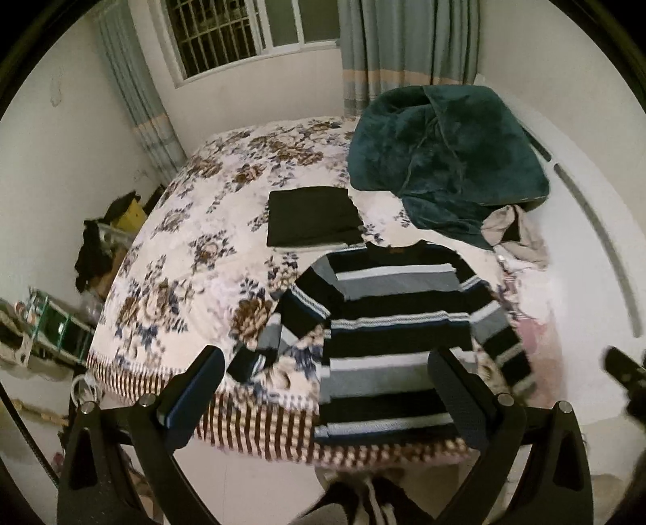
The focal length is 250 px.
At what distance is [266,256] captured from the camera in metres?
0.82

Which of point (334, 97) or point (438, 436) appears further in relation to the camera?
point (334, 97)

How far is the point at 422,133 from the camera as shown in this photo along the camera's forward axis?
0.86m

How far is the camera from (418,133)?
2.840 feet

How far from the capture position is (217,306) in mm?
731

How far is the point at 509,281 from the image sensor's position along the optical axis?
674mm

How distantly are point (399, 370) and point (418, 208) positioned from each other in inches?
22.29

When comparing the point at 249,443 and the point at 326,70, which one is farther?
the point at 326,70

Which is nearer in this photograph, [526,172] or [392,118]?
[526,172]

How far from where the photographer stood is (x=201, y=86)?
4.313 feet

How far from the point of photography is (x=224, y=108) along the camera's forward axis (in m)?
1.50

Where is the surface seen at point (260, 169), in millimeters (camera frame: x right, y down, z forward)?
(-309, -526, 1103)

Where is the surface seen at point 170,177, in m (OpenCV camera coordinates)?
(-1.442, -0.945, 1.890)

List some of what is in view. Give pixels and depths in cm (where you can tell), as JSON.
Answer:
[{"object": "floral bedspread", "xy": [194, 259], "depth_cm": 84.3}, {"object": "white headboard", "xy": [586, 250]}, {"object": "heaped teal blanket", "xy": [440, 162], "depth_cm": 83.7}, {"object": "folded dark garment", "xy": [311, 216], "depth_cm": 79.8}]

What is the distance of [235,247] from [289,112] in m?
1.29

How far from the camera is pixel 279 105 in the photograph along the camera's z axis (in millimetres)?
1480

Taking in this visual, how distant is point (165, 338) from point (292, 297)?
45.2 centimetres

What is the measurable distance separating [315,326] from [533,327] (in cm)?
72.1
